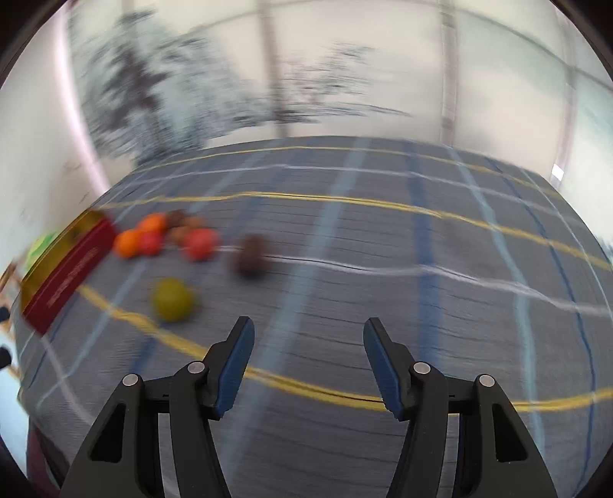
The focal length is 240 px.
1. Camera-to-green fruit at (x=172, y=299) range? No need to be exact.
16cm
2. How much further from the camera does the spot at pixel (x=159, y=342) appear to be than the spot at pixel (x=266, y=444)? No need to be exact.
6cm
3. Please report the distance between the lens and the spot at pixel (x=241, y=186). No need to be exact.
35cm
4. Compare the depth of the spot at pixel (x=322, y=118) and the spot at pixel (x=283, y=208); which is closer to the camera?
the spot at pixel (x=283, y=208)
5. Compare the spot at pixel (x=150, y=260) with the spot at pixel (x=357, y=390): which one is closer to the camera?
the spot at pixel (x=357, y=390)
